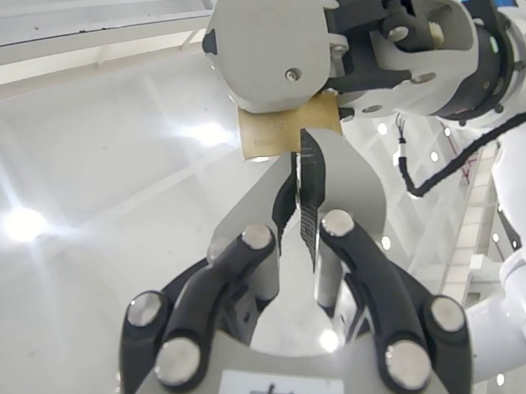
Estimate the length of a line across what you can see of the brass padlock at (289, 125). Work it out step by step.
Real size ≈ 4.2 cm
Edges: (239, 135), (339, 117)
Size in pixels = √((339 − 239)² + (135 − 117)²) = 102 px
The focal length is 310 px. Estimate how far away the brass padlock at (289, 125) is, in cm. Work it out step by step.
Distance from the camera = focal length × real size ÷ size in pixels = 310 × 4.2 ÷ 102 = 12.8 cm
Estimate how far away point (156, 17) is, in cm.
370.6
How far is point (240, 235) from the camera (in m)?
0.086
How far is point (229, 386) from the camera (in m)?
0.055
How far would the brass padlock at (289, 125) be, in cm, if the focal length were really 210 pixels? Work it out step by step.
Distance from the camera = focal length × real size ÷ size in pixels = 210 × 4.2 ÷ 102 = 8.6 cm
